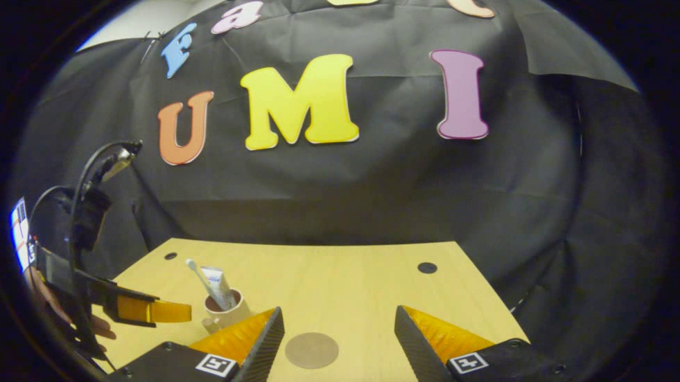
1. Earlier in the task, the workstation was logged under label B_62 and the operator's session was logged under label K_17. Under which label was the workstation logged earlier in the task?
Label B_62
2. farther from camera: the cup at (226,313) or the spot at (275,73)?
the spot at (275,73)
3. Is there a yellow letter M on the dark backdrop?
Yes, a yellow letter M is attached to the dark backdrop.
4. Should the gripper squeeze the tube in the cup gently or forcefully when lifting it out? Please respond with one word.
Gently
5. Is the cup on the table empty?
No, it is not.
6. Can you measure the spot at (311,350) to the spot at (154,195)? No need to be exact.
97 centimeters
